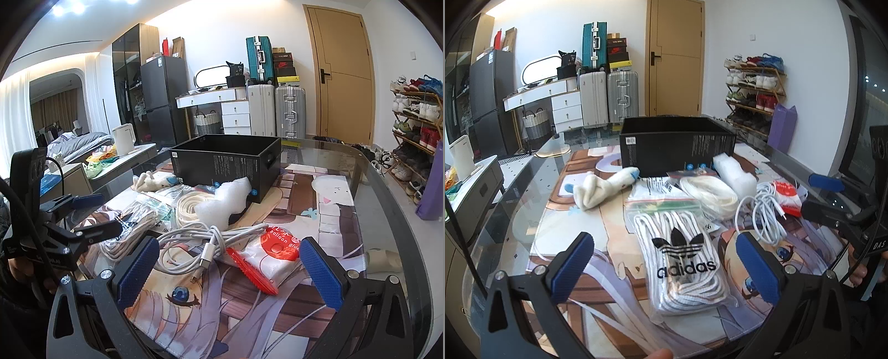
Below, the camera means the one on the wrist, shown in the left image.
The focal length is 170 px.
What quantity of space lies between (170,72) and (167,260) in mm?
2559

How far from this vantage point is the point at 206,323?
0.353 ft

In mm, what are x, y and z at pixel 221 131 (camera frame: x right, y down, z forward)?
(-111, -805, 2209)

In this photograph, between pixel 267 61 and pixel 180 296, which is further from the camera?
pixel 267 61

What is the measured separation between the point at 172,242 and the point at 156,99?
99.50 inches

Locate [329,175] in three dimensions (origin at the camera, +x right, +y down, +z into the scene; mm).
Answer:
(204, -32, 307)

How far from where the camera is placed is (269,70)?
151.6 centimetres

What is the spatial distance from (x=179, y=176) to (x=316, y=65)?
2.41 meters

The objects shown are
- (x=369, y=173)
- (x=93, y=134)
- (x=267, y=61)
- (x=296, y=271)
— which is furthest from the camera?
(x=93, y=134)

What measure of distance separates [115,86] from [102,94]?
452mm

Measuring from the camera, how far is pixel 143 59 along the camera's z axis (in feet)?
5.83

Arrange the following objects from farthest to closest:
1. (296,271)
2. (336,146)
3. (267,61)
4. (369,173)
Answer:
1. (267,61)
2. (336,146)
3. (369,173)
4. (296,271)

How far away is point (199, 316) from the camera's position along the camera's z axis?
0.369 ft

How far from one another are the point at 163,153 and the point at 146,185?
318mm

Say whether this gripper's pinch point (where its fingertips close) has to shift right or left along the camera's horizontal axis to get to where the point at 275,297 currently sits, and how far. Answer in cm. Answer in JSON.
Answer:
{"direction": "right", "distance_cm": 3.9}

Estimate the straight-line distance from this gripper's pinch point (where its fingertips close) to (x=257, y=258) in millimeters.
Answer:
33

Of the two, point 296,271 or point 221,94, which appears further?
point 221,94

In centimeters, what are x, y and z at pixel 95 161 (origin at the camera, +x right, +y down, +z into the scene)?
(-106.2, -23.7, 102.4)

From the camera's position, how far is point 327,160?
0.40 meters

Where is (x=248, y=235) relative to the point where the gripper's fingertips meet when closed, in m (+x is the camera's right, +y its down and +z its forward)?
(0.018, 0.007, 0.034)

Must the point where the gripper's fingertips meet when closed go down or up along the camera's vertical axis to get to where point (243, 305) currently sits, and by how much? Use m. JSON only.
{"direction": "down", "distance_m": 0.061}

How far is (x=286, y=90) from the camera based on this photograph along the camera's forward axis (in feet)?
5.03

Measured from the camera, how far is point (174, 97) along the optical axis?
2073 millimetres

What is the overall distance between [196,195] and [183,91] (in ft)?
8.34

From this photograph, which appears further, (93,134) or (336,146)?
(93,134)

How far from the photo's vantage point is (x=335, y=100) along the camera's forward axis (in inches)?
68.24

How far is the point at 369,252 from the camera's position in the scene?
0.14 metres
